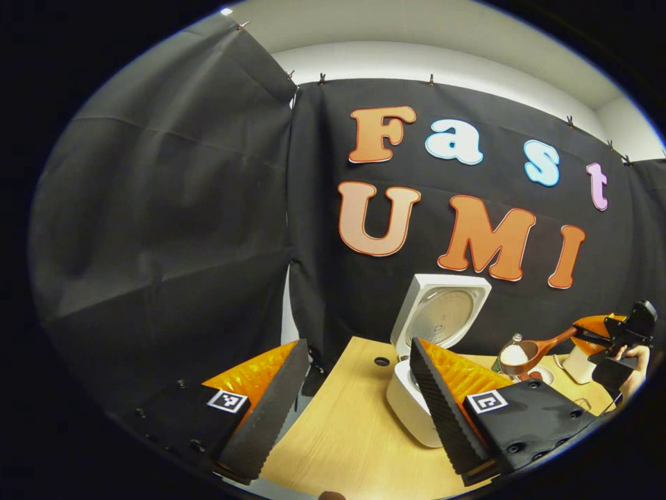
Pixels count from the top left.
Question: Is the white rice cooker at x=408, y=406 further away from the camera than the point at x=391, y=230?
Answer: no

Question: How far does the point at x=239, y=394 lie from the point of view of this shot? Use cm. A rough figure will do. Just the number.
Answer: 8

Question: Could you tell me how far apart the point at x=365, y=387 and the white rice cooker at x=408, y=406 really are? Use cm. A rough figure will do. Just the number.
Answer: 21

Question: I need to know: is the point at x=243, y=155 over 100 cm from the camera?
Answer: no

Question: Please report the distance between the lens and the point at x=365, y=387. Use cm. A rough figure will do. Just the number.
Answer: 53

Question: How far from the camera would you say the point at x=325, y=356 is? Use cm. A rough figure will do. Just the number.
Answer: 109

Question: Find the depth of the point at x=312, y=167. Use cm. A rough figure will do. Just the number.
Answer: 94

